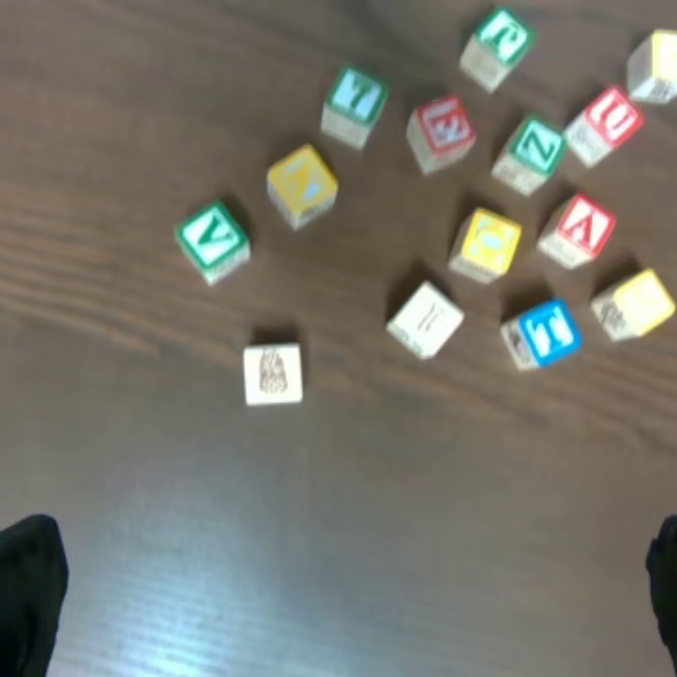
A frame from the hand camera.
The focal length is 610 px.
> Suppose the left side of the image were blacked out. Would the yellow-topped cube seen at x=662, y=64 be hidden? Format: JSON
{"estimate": "no"}
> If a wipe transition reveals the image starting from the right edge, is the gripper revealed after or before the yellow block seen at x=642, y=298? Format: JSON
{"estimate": "after"}
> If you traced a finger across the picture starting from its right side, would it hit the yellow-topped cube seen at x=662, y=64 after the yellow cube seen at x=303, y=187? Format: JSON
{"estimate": "no"}
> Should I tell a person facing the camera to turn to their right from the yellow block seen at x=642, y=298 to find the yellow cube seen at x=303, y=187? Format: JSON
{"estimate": "yes"}
